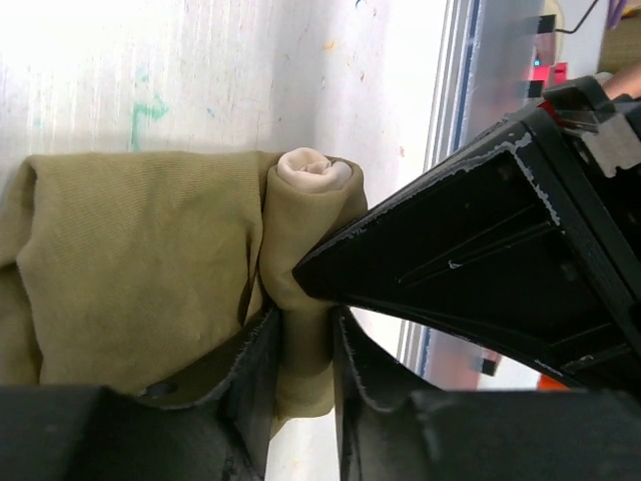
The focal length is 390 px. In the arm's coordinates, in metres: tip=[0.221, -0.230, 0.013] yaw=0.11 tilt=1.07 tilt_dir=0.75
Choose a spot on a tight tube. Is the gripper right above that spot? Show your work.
Tight tube: pixel (300, 230)
Spot straight below the gripper: (305, 308)
Error right in the image ≈ -0.011 m
Error up in the image ≈ 0.034 m
Image right, in the arm's axes = (cos(yaw), sin(yaw)) = (cos(0.11), sin(0.11)) = (0.994, 0.110)
Image up, in the arm's axes = (-sin(yaw), cos(yaw)) = (-0.110, 0.994)
Move = error right × image right + error up × image up = -0.011 × (0.994, 0.110) + 0.034 × (-0.110, 0.994) = (-0.015, 0.033) m
New position = tip + move = (0.221, -0.230) + (-0.015, 0.033) = (0.206, -0.197) m
Length of the move = √((-0.015)² + 0.033²) = 0.036 m
Lined up (within 0.02 m)? 0.036 ≥ 0.02, so no
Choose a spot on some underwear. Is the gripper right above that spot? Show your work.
Underwear: pixel (150, 271)
Spot straight below the gripper: (305, 308)
Error right in the image ≈ -0.056 m
Error up in the image ≈ 0.031 m
Image right, in the arm's axes = (cos(yaw), sin(yaw)) = (cos(0.11), sin(0.11)) = (0.994, 0.110)
Image up, in the arm's axes = (-sin(yaw), cos(yaw)) = (-0.110, 0.994)
Move = error right × image right + error up × image up = -0.056 × (0.994, 0.110) + 0.031 × (-0.110, 0.994) = (-0.059, 0.025) m
New position = tip + move = (0.221, -0.230) + (-0.059, 0.025) = (0.162, -0.205) m
Length of the move = √((-0.059)² + 0.025²) = 0.064 m
Lined up (within 0.02 m)? 0.064 ≥ 0.02, so no
